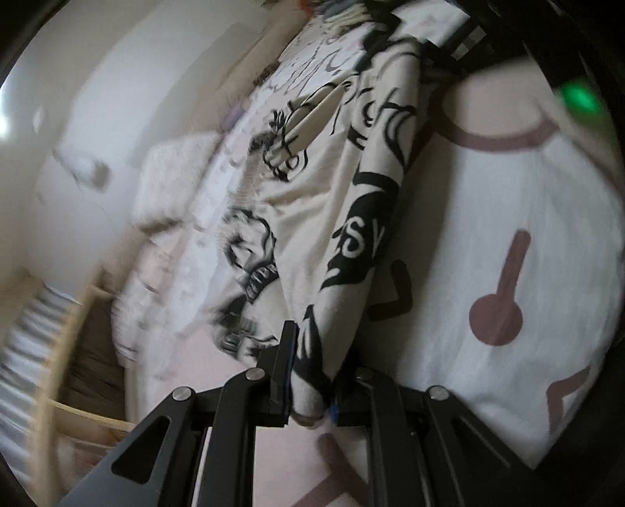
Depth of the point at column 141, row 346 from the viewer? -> About 59.0 cm.
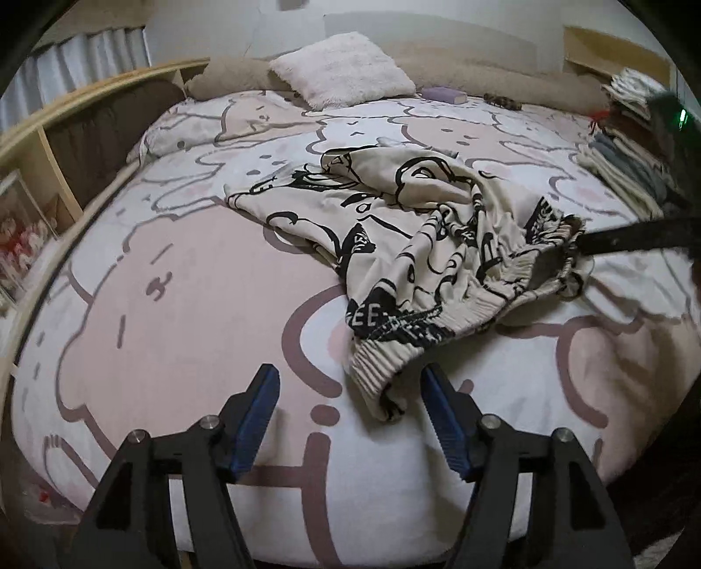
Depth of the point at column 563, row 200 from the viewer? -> About 26.0 cm.
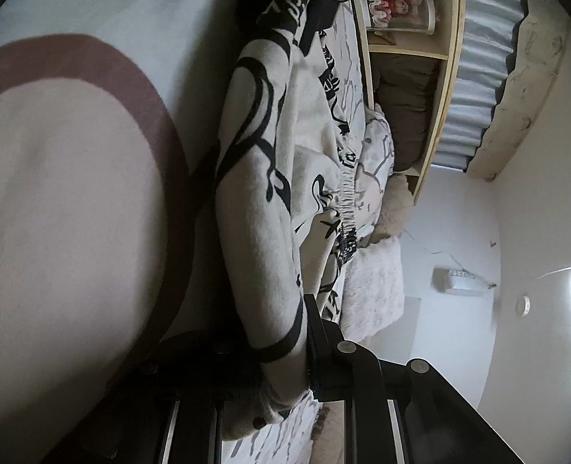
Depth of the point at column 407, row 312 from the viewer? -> About 118.1 cm.
